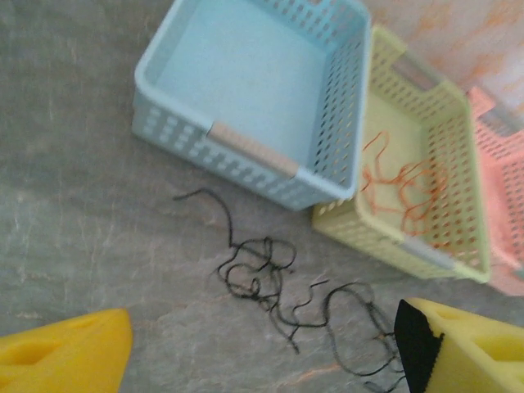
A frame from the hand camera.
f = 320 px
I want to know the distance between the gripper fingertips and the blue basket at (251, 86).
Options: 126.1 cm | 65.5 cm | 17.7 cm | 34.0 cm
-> 34.0 cm
